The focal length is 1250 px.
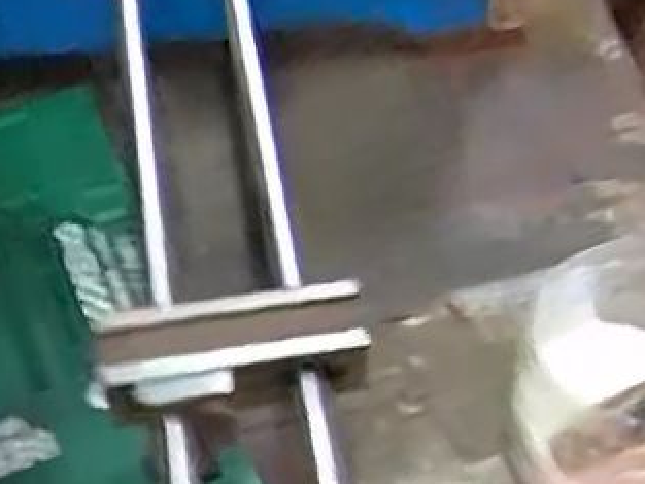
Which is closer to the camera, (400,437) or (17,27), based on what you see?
(400,437)

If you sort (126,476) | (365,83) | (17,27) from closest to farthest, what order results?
(126,476) → (17,27) → (365,83)

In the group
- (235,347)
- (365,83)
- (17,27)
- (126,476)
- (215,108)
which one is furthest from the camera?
(365,83)

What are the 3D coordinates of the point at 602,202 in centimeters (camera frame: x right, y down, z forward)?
(13.6, -1.9, 60.6)

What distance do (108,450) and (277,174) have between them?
142 mm

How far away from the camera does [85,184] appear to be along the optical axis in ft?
2.045

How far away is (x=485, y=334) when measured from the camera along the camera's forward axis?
22.51 inches

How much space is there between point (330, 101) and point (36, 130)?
0.180 meters

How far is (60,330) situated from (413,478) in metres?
0.175

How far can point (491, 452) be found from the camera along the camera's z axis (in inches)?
21.36

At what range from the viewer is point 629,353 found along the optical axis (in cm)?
55.1

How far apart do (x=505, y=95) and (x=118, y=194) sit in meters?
0.206

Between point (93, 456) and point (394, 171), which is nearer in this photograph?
point (93, 456)

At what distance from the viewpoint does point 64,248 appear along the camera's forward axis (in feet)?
1.977

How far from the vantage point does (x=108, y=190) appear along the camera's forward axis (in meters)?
0.618

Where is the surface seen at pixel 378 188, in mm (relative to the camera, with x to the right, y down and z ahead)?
(32, -31, 716)

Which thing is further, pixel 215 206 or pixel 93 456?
pixel 215 206

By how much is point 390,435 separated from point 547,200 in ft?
0.523

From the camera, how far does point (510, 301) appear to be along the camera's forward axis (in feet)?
1.860

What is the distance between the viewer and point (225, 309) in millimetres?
472

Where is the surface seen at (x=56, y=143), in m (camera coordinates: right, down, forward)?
(-0.134, -0.050, 0.639)

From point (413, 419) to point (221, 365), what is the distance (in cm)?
13.0

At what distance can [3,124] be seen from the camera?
2.111ft
